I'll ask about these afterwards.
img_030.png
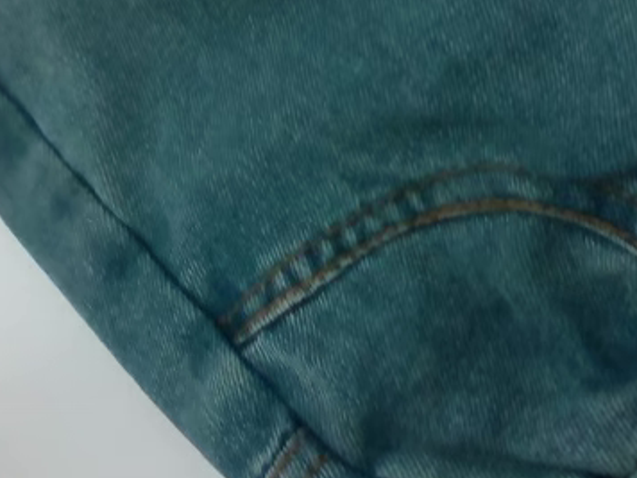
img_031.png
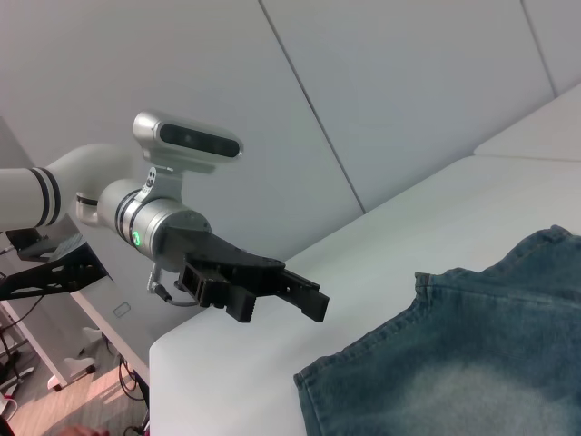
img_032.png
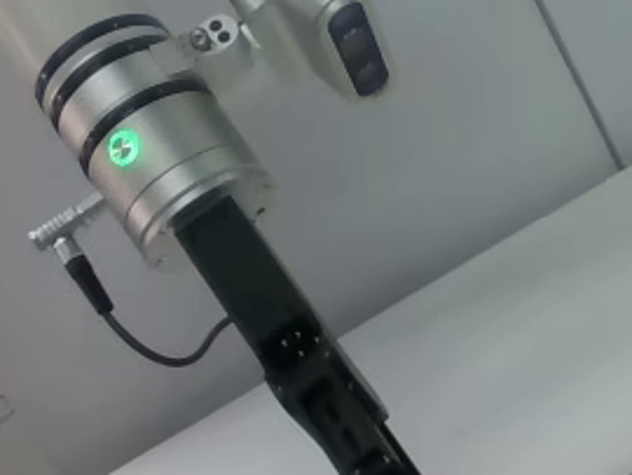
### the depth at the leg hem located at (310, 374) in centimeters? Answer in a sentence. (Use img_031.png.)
Judging by eye, the leg hem located at (310, 374) is 50.9cm from the camera.

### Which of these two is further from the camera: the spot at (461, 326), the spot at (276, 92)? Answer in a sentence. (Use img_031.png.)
As for the spot at (461, 326) and the spot at (276, 92), the farther away is the spot at (276, 92).

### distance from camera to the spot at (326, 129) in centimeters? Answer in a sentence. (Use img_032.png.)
The estimated depth of the spot at (326, 129) from the camera is 85.2cm.

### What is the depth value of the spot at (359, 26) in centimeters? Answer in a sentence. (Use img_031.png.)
The spot at (359, 26) is at a depth of 84.5cm.

